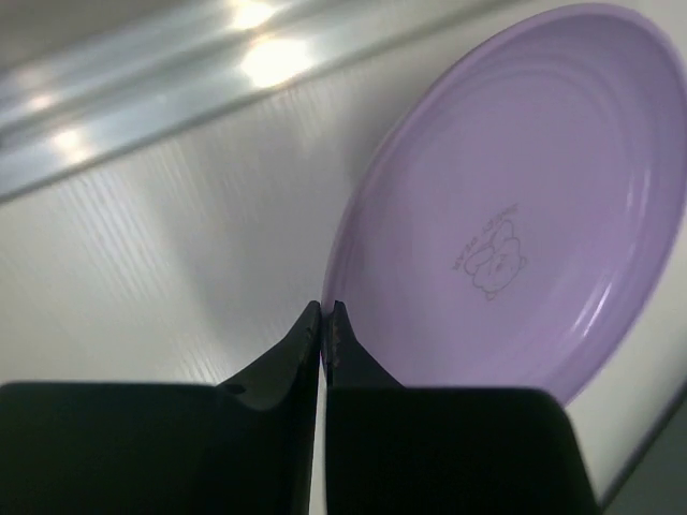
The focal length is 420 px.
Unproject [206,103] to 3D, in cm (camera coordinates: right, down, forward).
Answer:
(-6.5, -7.5, 19.8)

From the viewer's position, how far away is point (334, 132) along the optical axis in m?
0.210

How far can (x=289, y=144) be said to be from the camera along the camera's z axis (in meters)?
0.209

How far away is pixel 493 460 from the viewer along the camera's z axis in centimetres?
3.0

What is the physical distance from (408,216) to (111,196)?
14.8 centimetres

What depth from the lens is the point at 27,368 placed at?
8.90 inches

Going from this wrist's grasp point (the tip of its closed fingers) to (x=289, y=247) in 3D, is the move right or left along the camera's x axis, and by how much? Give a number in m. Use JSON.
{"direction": "left", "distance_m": 0.023}

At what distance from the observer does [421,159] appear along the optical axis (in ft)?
0.457

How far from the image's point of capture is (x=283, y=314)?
9.26 inches

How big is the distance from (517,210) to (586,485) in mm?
157

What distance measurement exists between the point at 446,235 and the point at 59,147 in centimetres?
18.1

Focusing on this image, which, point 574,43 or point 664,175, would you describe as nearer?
point 574,43

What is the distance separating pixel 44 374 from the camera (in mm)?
228

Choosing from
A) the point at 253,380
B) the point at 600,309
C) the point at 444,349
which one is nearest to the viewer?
the point at 253,380

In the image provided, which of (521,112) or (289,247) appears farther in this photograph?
(289,247)

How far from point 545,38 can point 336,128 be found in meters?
0.104

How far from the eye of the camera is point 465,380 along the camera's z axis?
0.202 meters

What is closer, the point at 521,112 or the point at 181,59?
the point at 521,112

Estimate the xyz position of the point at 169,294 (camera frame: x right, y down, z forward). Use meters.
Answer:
(-0.092, 0.017, 0.223)

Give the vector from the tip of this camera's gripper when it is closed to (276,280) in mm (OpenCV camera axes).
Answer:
(-30, -6, 80)

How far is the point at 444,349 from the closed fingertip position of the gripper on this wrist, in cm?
6.9

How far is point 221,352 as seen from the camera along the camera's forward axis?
238 mm

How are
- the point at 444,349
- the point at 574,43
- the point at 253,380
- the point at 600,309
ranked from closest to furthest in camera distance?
the point at 253,380 → the point at 574,43 → the point at 444,349 → the point at 600,309

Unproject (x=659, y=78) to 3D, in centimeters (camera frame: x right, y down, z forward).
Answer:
(11.9, -6.9, 15.6)

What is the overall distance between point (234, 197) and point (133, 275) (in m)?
0.067

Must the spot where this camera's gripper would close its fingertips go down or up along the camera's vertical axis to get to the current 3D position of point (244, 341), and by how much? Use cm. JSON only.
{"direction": "down", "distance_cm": 2.8}
